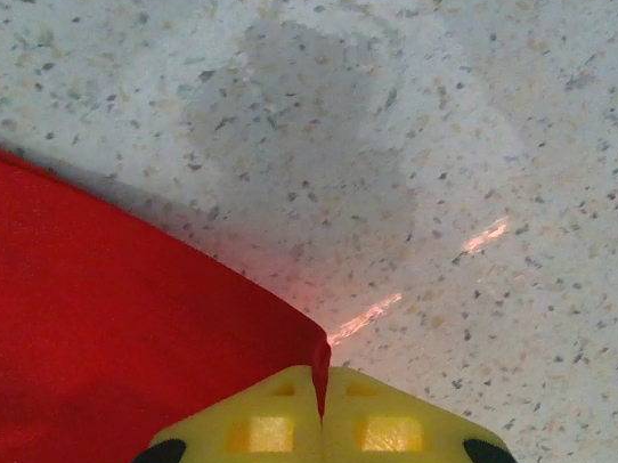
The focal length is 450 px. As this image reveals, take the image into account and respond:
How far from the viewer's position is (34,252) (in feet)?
0.385

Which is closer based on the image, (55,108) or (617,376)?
(55,108)

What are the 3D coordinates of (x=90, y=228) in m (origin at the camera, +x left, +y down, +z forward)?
(0.056, -0.001, 0.115)

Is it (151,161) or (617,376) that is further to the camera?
(617,376)

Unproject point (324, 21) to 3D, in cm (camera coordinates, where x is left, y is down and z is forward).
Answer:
(-0.4, -4.9, 10.2)

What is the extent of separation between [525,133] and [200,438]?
0.326 feet

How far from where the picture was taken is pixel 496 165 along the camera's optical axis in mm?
113

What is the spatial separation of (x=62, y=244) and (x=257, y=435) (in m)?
0.078

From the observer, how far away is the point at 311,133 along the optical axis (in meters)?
0.110

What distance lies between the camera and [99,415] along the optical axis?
13.4cm

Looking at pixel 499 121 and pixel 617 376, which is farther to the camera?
pixel 617 376

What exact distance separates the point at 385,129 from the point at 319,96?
0.018m

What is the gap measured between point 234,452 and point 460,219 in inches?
3.22

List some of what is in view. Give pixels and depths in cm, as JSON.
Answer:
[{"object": "speckled white table", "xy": [463, 84], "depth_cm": 10.6}]

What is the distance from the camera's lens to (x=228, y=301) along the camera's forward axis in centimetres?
12.2

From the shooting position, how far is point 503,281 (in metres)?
0.123

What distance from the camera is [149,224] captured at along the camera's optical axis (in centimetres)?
11.6

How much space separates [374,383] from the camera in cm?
8.1
